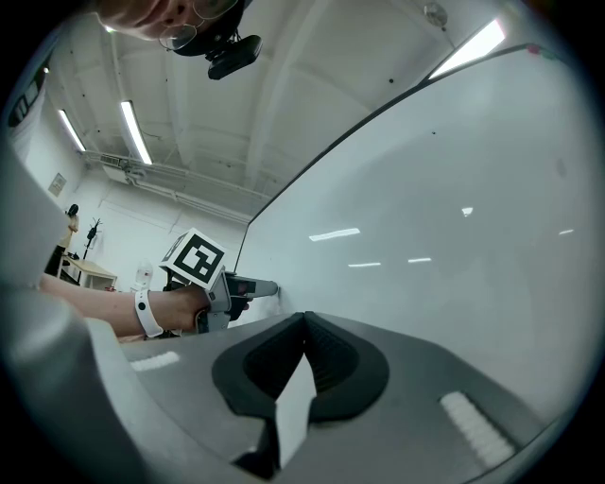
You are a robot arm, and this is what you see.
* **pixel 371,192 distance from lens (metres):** 0.18
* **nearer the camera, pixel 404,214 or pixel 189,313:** pixel 404,214
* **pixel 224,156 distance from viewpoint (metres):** 2.46
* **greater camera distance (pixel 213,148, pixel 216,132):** pixel 213,148
